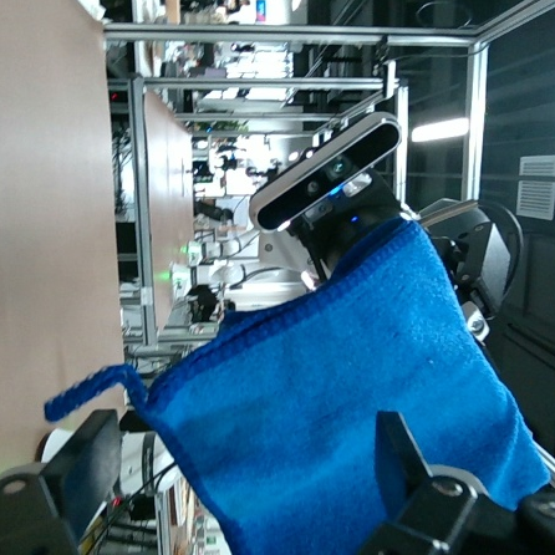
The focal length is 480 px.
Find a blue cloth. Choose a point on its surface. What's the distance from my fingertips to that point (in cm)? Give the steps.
Where the fingertips would meet: pixel (247, 444), depth ≈ 16.4 cm
Blue cloth: pixel (264, 417), depth ≈ 19.7 cm
Forward = object depth − fingertip depth = 19.7 − 16.4 = 3.3 cm
Right of the fingertips ≈ 0.5 cm
Down from the fingertips ≈ 0.2 cm
Distance = √(forward² + right² + down²) = √(3.3² + 0.5² + 0.2²) = 3.3 cm
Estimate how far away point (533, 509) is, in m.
0.099
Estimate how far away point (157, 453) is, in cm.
107.1
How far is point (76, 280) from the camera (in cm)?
114.7
